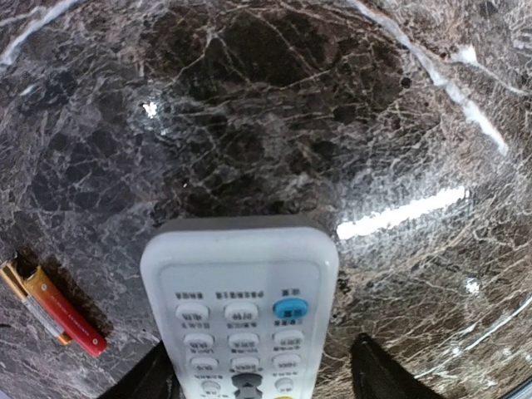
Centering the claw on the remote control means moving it 0.006m left and 0.040m up.
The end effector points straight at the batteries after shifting 0.080m left and 0.013m up.
